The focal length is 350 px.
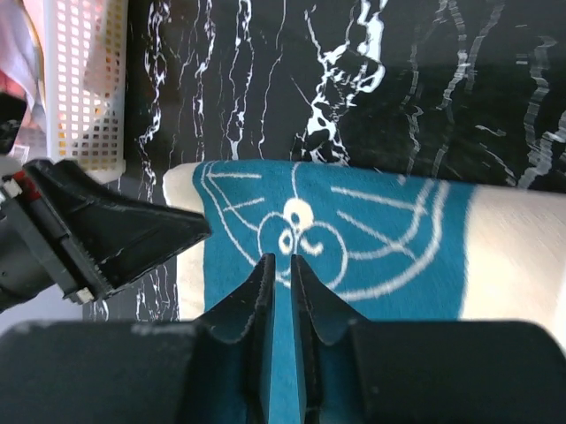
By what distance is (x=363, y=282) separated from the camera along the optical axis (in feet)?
0.82

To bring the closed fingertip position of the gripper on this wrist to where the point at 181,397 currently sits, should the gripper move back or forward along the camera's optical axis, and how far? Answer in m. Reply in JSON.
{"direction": "back", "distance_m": 0.107}

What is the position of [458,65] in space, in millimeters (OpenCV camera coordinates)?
(103, -90, 206)

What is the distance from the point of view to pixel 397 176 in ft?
0.72

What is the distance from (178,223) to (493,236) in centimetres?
20.3

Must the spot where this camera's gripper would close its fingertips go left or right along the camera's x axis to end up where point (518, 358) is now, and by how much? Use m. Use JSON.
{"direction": "right", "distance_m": 0.023}

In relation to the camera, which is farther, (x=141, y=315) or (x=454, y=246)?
(x=141, y=315)

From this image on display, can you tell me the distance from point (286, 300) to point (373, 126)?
0.16 metres

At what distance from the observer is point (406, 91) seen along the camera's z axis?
227mm

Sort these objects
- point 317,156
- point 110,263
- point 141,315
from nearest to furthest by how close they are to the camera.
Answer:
point 110,263 < point 317,156 < point 141,315

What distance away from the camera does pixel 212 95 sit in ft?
1.16

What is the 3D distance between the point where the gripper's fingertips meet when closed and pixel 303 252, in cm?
13.5

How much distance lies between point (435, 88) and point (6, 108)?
0.921 ft

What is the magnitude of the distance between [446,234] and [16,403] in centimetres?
20.8

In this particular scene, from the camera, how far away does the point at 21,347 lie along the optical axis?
33mm

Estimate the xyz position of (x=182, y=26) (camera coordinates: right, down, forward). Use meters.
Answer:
(-0.114, -0.208, 0.376)

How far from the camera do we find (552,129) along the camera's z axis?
0.18m

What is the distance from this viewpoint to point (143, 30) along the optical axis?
428mm

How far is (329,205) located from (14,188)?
20.4 cm

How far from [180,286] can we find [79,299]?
187 mm

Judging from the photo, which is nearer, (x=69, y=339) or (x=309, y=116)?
(x=69, y=339)

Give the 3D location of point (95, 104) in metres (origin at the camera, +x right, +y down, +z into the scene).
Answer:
(-0.236, -0.138, 0.424)

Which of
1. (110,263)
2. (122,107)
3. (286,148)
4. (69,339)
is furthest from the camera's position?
(122,107)

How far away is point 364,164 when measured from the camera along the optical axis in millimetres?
252

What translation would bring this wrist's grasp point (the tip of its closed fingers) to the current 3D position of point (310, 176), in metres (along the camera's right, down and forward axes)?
(0.020, -0.049, 0.111)

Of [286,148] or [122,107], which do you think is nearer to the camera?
[286,148]

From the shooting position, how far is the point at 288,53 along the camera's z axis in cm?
28.6
